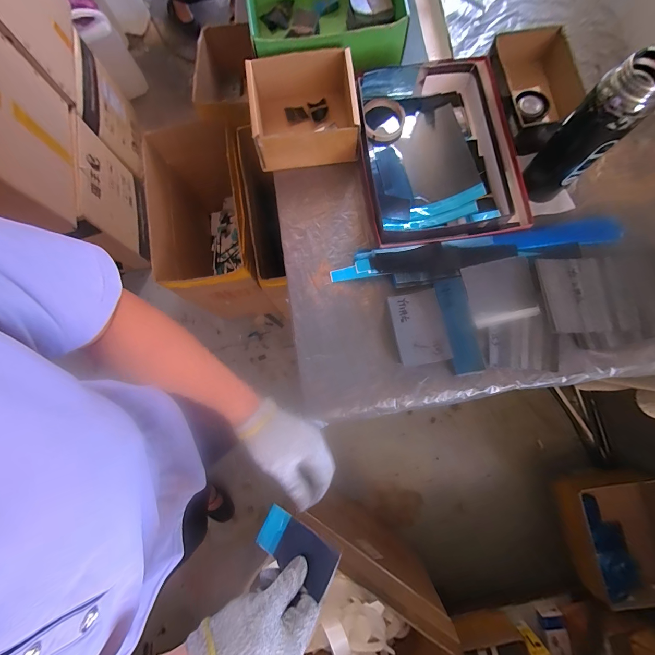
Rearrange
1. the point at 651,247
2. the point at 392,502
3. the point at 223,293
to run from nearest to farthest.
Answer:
the point at 651,247, the point at 223,293, the point at 392,502

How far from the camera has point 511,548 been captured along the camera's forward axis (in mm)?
1116

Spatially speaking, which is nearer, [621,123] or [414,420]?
[621,123]

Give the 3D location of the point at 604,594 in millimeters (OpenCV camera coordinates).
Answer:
(901, 871, 993)

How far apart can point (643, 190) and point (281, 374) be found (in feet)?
4.001

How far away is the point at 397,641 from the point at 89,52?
97.93 inches

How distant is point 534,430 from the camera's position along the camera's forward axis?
1280 mm

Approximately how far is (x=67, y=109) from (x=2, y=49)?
0.192 m

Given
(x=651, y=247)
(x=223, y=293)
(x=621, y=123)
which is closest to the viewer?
(x=621, y=123)

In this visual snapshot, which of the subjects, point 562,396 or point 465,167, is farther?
point 562,396

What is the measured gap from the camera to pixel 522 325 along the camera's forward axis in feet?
1.789

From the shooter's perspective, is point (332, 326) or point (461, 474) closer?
point (332, 326)

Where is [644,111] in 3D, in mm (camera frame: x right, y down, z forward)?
(438, -298, 421)

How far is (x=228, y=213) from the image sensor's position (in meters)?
1.364

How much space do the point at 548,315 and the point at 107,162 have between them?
1629mm

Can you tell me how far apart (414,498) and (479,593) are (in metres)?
0.352

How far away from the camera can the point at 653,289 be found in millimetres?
556

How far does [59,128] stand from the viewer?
1117 mm

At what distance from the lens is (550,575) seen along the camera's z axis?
41.04 inches

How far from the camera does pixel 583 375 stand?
1.798ft

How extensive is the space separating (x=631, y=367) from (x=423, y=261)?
1.392ft

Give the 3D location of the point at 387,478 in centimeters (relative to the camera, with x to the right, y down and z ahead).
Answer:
(24.0, 60.7, 122.6)

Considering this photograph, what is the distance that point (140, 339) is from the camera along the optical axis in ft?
1.107
